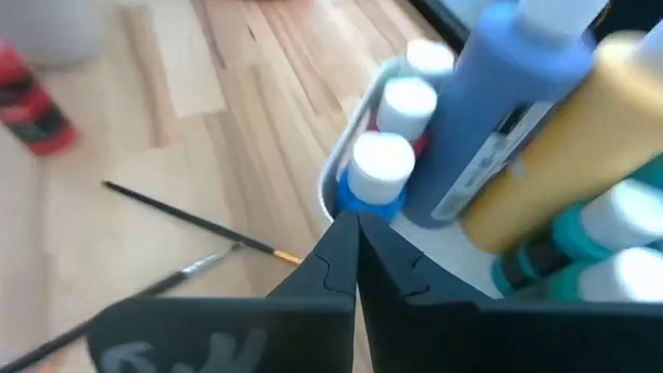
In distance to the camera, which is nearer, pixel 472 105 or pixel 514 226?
pixel 472 105

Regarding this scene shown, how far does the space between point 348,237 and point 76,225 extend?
0.711 ft

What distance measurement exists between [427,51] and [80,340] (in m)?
0.248

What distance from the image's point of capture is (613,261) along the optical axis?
0.131 metres

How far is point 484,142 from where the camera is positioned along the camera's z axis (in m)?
0.161

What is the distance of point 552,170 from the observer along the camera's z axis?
6.41 inches

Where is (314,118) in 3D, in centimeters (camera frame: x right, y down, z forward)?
(-1.2, -6.0, 29.1)

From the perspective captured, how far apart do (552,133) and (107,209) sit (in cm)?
26.7

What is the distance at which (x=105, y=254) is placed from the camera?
0.210 metres

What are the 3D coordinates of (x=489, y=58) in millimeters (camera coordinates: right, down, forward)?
(67, -54, 139)

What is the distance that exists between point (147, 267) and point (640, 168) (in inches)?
10.47

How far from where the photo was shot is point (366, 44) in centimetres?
35.9

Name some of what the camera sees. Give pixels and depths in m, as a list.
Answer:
- tray (347,170): 0.153 m

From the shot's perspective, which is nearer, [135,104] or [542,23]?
[542,23]

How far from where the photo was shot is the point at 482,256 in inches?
9.04

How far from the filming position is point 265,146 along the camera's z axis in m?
0.269

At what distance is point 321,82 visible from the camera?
1.042ft

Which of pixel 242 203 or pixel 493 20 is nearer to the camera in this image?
pixel 493 20
